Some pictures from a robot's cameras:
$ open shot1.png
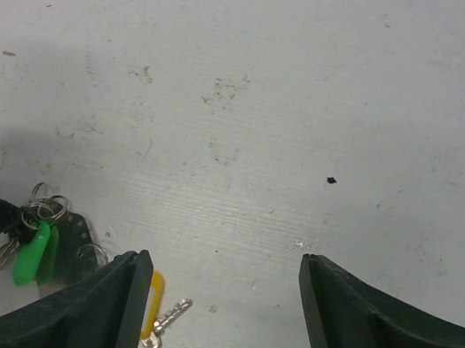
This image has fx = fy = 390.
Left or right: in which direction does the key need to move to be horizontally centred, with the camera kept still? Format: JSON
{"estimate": "right"}
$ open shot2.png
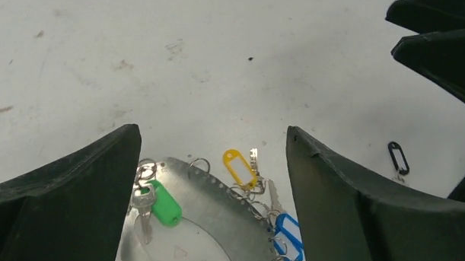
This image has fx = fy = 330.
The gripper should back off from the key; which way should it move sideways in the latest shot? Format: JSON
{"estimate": "right"}
